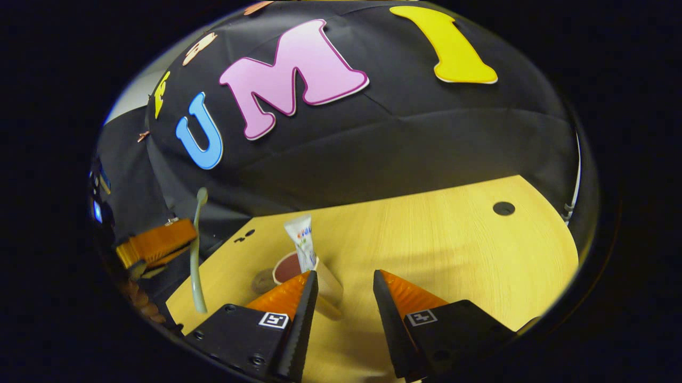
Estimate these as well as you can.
When you look at this photo, can you tell me which of the two, the point at (275,193) or the point at (333,315), is positioned farther away from the camera that took it?

The point at (275,193)

is the point at (423,222) more distant from the lens than the point at (453,187)
Yes or no?

No

Is the distance from the camera to the point at (344,141) smaller than the distance from the camera to the point at (346,218)? Yes or no?

Yes

